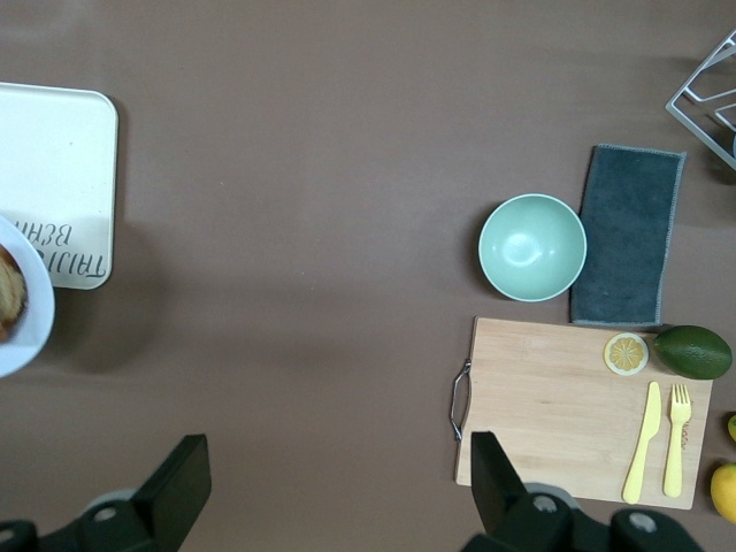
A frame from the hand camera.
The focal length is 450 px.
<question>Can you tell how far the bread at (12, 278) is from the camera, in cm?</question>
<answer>45.8 cm.</answer>
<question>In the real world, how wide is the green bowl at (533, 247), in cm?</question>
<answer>13.1 cm.</answer>
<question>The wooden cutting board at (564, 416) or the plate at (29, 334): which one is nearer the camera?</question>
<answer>The plate.</answer>
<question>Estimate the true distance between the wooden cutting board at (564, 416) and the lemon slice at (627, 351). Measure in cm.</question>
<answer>12.2 cm.</answer>
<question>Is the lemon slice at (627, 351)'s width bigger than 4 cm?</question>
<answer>Yes.</answer>
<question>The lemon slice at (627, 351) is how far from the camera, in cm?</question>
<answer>59.0 cm.</answer>
